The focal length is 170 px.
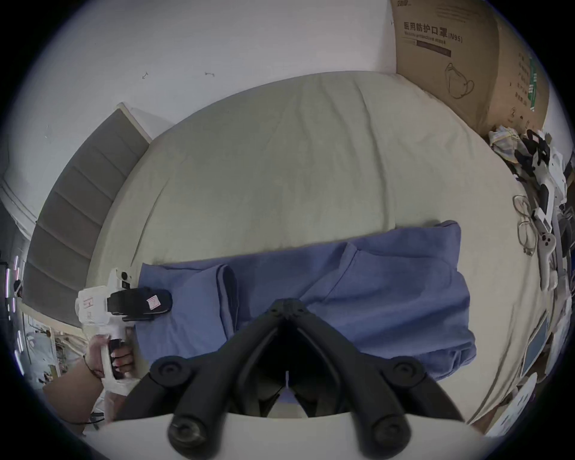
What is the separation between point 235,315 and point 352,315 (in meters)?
0.118

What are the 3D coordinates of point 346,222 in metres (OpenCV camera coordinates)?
(0.072, -0.009, 0.199)

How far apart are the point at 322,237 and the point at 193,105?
1.008 metres

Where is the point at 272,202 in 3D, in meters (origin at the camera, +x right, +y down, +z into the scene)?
(-0.022, -0.040, 0.241)

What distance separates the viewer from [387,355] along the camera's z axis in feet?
0.371

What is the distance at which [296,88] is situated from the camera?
47.7 centimetres

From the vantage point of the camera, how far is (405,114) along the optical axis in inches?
11.12

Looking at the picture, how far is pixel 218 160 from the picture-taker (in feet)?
1.107

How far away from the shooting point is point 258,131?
0.356m

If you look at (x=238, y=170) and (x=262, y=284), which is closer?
(x=262, y=284)

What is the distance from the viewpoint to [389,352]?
0.377 ft

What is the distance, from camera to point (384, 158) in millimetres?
232

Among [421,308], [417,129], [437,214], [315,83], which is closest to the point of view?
[421,308]

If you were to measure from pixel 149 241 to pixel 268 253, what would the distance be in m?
0.284

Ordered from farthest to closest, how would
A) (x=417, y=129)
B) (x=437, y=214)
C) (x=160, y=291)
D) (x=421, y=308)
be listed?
1. (x=417, y=129)
2. (x=160, y=291)
3. (x=437, y=214)
4. (x=421, y=308)

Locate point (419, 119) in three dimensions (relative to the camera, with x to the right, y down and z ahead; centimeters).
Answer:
(31.6, -26.6, 26.7)

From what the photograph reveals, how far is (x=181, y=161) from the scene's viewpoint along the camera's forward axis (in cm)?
40.2

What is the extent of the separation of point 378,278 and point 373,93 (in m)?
0.533

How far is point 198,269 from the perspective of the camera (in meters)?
0.216

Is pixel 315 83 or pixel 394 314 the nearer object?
pixel 394 314

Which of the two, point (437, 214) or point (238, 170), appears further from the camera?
point (238, 170)

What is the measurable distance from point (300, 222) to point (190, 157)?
0.389m

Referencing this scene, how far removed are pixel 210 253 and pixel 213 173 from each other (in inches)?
7.12
